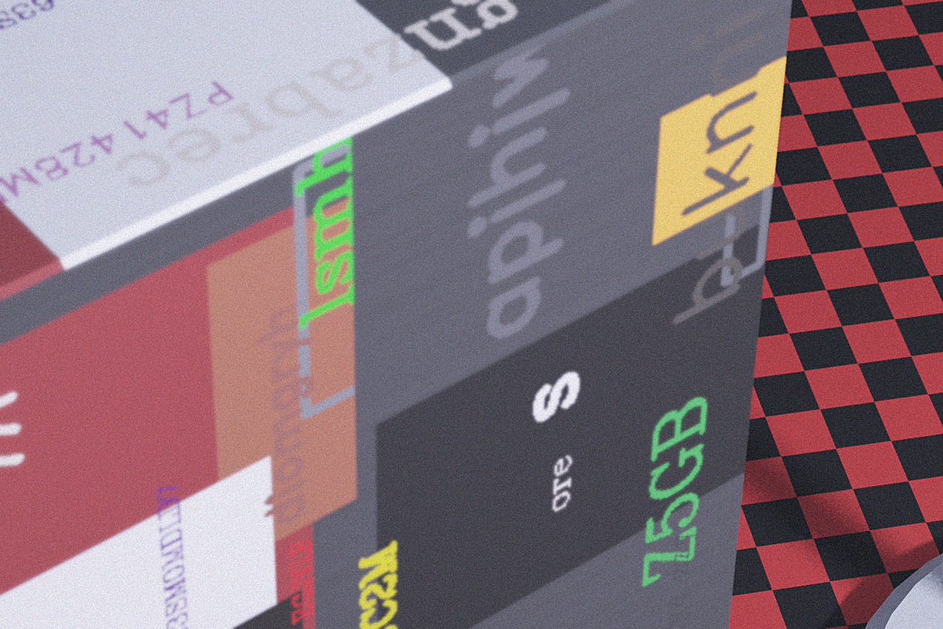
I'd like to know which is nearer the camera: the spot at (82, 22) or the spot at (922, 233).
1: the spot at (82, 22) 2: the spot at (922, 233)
1
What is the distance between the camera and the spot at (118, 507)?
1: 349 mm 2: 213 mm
1
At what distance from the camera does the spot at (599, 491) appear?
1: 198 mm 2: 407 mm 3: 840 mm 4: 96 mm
2
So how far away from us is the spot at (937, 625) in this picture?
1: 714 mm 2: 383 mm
1
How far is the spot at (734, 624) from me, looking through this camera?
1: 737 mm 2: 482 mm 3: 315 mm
1
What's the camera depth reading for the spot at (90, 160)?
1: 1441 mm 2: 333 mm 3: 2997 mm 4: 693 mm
2
